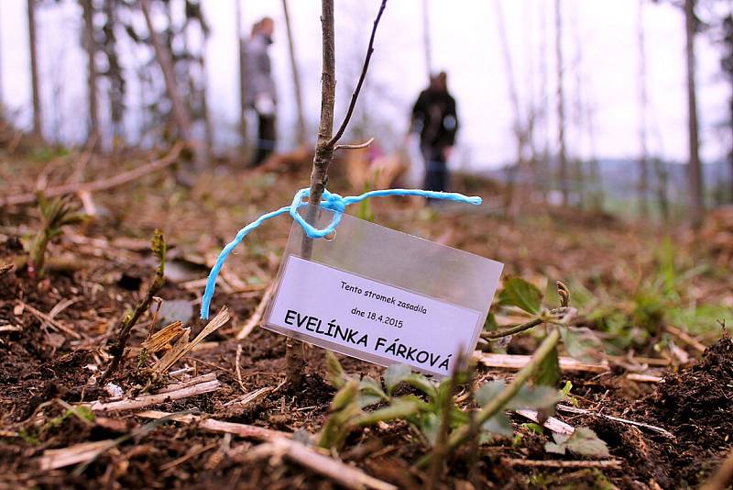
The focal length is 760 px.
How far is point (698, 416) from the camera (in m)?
0.342
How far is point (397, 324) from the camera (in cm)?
32.3
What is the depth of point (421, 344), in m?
0.325
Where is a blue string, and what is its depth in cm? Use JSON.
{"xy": [308, 228], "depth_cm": 31.2}
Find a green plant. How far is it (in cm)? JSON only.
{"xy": [419, 406], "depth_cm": 27.3}
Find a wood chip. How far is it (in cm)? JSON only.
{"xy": [525, 360], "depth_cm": 41.8}
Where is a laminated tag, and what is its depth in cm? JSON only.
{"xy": [381, 295], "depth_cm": 32.3}
